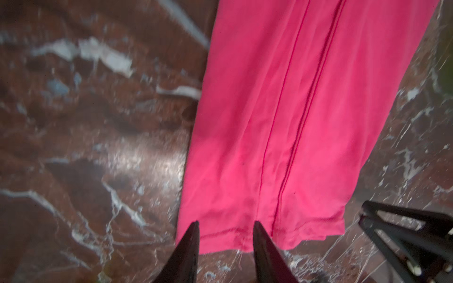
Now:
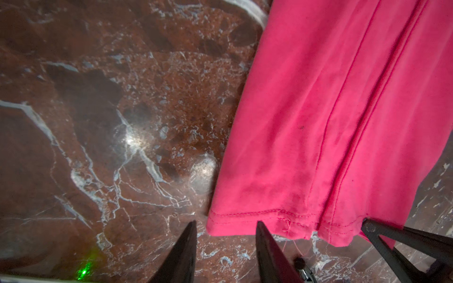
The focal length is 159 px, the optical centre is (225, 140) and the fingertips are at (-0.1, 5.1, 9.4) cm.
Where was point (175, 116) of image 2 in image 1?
[148, 177]
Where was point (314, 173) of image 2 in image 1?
[258, 197]
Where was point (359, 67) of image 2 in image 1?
[282, 114]
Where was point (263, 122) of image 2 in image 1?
[210, 163]
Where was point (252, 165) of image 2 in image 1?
[207, 197]
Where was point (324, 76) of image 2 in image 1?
[253, 124]
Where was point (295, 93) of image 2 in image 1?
[233, 139]
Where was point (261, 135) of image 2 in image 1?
[211, 173]
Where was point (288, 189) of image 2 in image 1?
[241, 211]
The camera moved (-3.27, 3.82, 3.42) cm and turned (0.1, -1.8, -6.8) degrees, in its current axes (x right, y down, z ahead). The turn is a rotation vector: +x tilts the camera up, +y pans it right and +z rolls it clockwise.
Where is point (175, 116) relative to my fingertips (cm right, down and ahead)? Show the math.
Match in image 1: (148, 177)
Lens distortion: small, but non-square pixels can throw off triangulation
Depth by eye ≈ 10.9 cm
Right of the camera = (x - centre x) * depth / focal length = (175 - 225) * 10.9 / 159 = -3.4 cm
Down from the camera = (y - centre y) * depth / focal length = (116 - 140) * 10.9 / 159 = -1.6 cm
Offset = (right, down, depth) - fingertips = (-3.4, -1.6, 10.9) - (-0.1, 5.1, 9.4) = (-3.3, -6.7, 1.5) cm
Between the fingers? no
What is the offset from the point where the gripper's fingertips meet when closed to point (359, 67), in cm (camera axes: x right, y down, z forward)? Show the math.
Match in image 1: (282, 114)
Lens distortion: small
Without the rotation = (282, 114) rotated by (-0.1, 1.8, 6.8) degrees = (290, 121)
Shift in x = 290 - 359 = -69 px
Pixels from centre = 290 - 225 = 65 px
Depth = (focal length * move right - pixels from centre * move ahead) / shift = (159 * (-3.27) - 65 * 3.42) / (-69) = (-519.93 - 222.3) / (-69) = -742.23 / (-69) = 10.8 cm
Right of the camera ≈ 9.2 cm
Down from the camera ≈ -4.7 cm
Offset = (right, down, depth) - fingertips = (9.2, -4.7, 10.8) - (-0.1, 5.1, 9.4) = (9.3, -9.8, 1.4) cm
Between the fingers? no
